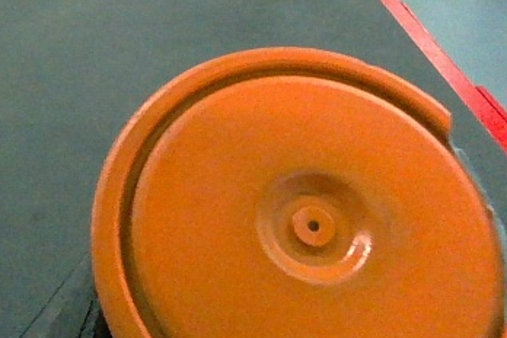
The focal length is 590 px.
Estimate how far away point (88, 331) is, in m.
0.071
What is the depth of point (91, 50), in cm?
70.3
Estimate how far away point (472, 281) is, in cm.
6.5
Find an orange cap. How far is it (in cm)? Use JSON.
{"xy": [300, 273], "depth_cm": 6.5}
